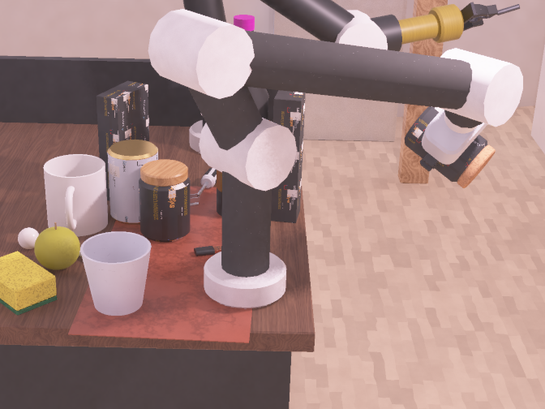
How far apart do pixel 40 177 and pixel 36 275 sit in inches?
15.82

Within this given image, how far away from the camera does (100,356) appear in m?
2.042

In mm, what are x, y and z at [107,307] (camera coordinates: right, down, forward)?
(-204, 128, 1167)

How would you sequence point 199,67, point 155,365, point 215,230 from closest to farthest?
point 199,67
point 215,230
point 155,365

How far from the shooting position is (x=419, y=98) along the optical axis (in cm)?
117.5

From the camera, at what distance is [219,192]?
4.688 feet

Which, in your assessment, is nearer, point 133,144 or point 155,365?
point 133,144

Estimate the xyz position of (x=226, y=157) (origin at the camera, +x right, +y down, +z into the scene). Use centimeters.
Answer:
(-5.5, -5.7, 112.7)

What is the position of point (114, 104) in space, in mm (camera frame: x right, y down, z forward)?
(-235, -149, 1404)

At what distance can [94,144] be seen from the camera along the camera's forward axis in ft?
5.571

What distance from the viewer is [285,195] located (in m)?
1.411

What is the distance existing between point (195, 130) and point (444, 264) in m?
1.468

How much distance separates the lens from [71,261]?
1.261 m

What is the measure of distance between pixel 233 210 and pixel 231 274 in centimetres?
9.1

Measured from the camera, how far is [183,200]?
1338 millimetres

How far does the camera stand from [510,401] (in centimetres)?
231.6

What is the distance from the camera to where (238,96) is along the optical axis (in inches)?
42.44

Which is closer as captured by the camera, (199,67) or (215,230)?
(199,67)

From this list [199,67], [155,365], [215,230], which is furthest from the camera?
[155,365]

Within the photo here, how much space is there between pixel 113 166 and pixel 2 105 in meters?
0.532

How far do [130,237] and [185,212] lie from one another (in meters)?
0.160

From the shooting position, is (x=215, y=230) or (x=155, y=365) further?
(x=155, y=365)

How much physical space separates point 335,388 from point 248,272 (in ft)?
3.987
